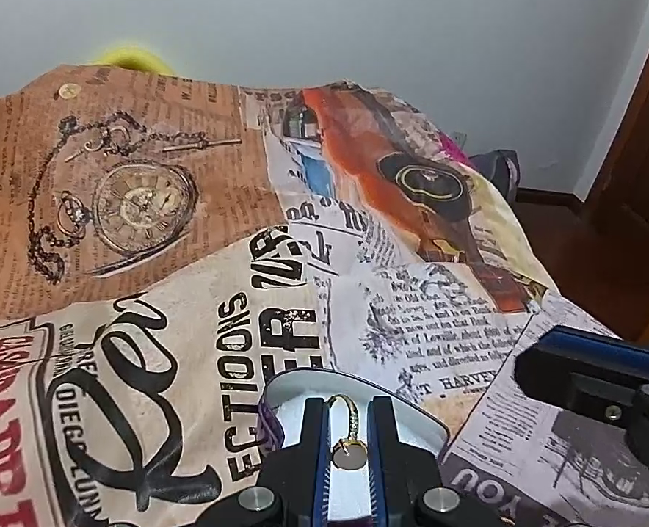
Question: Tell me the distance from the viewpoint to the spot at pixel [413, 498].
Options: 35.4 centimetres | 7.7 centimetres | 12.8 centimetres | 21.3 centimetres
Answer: 7.7 centimetres

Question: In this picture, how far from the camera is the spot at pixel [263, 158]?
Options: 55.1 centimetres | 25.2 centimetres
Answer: 55.1 centimetres

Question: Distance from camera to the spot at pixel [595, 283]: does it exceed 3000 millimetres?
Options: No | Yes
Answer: No

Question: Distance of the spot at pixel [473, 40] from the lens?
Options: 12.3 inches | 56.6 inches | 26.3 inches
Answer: 56.6 inches

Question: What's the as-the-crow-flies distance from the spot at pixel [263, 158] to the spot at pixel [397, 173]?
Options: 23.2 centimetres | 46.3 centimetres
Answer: 23.2 centimetres

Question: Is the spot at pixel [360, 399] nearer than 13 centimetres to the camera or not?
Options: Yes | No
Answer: No

